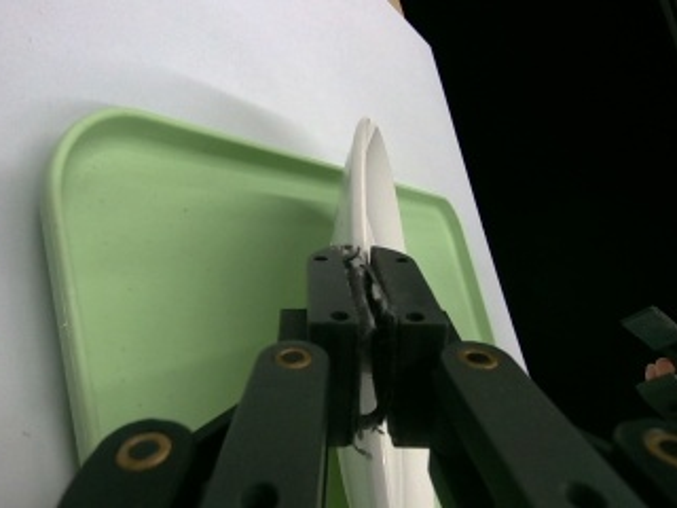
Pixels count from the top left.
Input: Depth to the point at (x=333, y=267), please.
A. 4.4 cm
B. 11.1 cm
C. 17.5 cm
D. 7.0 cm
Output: B
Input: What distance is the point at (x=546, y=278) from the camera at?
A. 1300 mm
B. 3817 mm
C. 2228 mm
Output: A
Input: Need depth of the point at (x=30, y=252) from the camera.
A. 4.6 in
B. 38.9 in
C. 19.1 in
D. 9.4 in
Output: A
